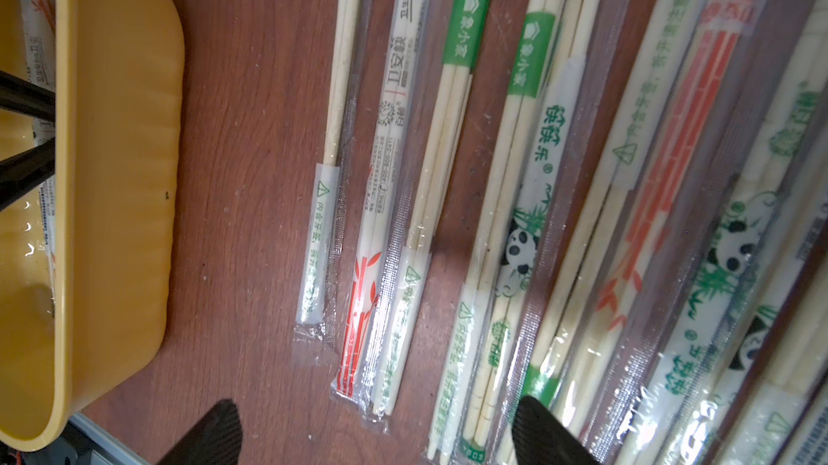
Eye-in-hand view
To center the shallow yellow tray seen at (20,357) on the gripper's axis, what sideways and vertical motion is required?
Left 229 millimetres, then down 82 millimetres

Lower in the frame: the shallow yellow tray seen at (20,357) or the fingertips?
The fingertips

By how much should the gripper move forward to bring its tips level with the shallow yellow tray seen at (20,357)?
98 millimetres

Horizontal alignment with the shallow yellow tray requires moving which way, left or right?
Left

